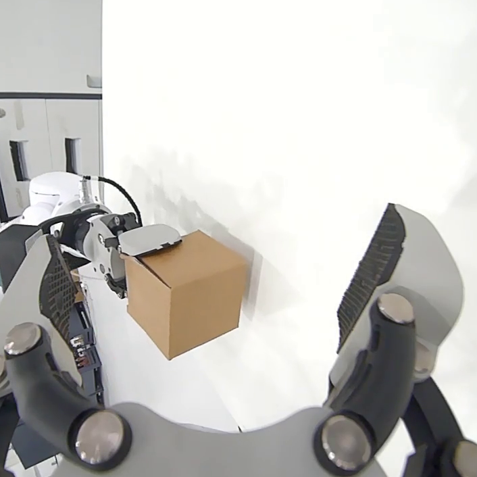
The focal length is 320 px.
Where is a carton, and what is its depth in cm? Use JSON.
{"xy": [188, 292], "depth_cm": 27.1}
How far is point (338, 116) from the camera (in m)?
0.220
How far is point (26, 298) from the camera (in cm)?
9.1
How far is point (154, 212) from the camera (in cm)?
50.3
